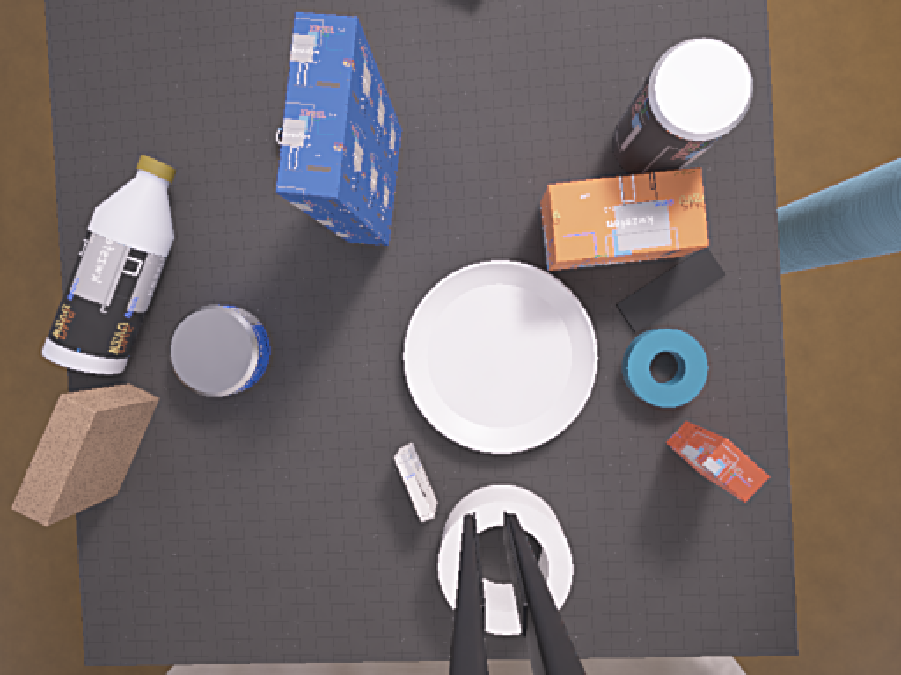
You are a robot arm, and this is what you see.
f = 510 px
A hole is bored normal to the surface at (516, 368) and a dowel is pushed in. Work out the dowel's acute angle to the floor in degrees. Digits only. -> 90
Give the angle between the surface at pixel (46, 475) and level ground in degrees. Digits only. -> 0
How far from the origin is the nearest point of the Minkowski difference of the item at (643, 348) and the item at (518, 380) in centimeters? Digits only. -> 2.8
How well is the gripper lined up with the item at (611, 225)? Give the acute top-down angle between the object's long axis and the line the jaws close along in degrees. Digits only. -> 5
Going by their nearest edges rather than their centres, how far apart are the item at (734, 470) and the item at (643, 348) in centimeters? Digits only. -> 2.1
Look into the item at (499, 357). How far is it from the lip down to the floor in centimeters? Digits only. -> 1.3
